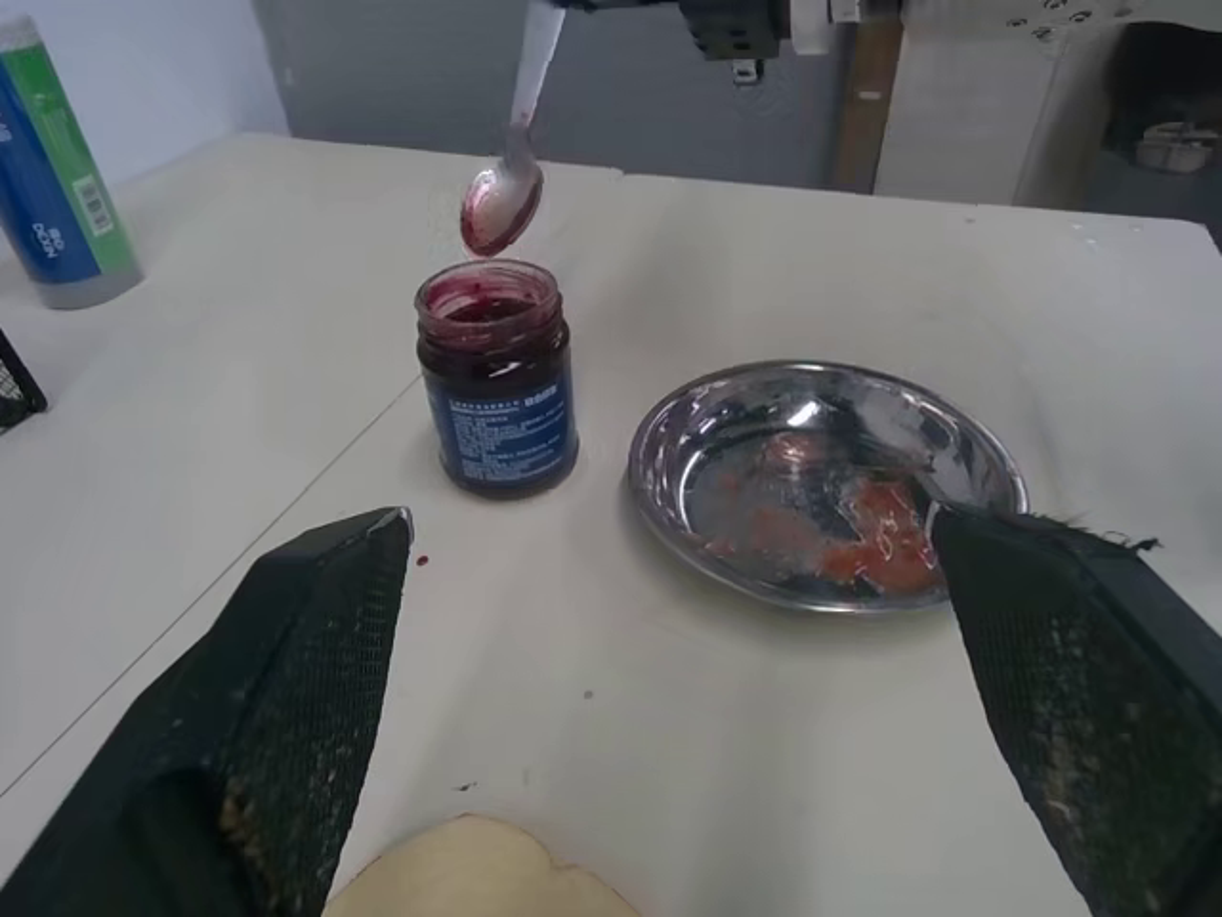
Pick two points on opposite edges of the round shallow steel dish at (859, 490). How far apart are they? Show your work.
True span: about 14.0 cm
Edges: (631, 468), (1026, 507)
Apparent span = sqrt((1026 - 631)^2 + (507 - 468)^2) = 397 px
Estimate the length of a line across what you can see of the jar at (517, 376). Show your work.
True span: about 5.4 cm
Edges: (425, 384), (570, 372)
Apparent span = sqrt((570 - 425)^2 + (384 - 372)^2) = 145 px
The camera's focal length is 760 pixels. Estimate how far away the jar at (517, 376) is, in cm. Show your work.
Distance = focal length * true span / apparent span = 760 * 5.4 / 145 = 28.3 cm
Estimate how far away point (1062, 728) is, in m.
0.07
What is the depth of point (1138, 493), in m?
0.30
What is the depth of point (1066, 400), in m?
0.34
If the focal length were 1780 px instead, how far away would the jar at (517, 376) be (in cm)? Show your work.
Distance = focal length * true span / apparent span = 1780 * 5.4 / 145 = 66.3 cm
